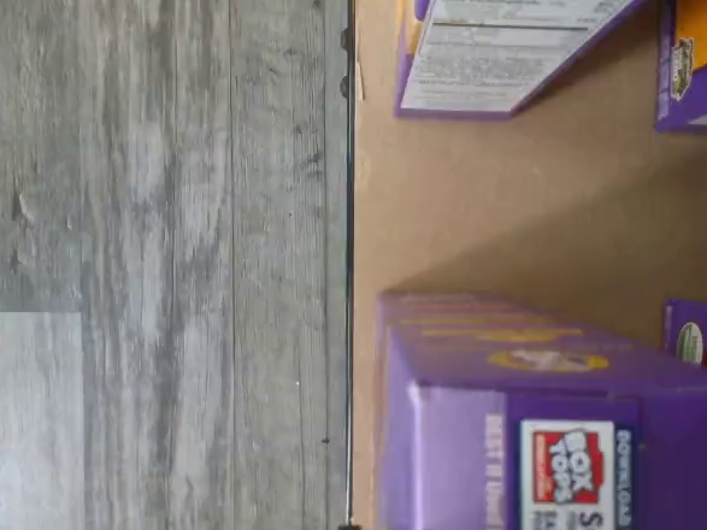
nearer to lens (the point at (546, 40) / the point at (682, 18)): the point at (546, 40)
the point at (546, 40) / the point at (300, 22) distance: 210 mm
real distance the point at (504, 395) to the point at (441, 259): 200 mm
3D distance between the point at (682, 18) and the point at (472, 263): 118 mm
